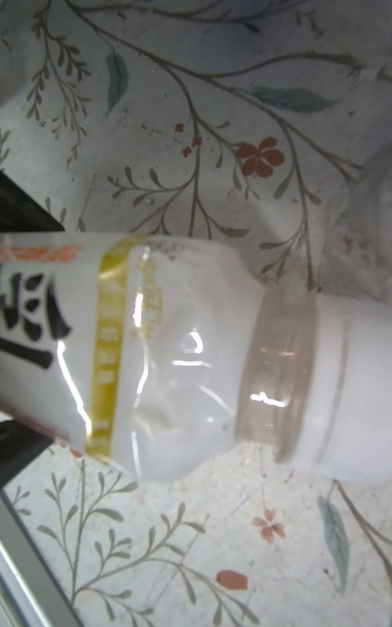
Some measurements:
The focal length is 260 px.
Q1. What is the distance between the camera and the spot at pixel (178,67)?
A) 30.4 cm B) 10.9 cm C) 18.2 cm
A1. B

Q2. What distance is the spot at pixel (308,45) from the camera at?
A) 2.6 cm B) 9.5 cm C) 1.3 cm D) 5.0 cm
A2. B

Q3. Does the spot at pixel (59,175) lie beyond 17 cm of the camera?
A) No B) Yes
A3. A

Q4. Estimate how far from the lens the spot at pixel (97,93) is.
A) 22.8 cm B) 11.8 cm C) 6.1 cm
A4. B

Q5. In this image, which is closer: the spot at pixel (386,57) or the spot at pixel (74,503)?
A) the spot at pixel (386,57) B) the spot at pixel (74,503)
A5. A

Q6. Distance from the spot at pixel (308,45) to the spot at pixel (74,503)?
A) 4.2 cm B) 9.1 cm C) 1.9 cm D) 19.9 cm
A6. D

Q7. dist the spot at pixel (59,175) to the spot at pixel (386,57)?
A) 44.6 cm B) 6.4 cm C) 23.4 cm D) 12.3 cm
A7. D

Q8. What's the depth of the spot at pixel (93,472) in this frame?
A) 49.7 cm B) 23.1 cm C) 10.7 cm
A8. C

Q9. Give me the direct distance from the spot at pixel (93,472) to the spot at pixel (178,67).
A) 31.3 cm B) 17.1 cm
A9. B

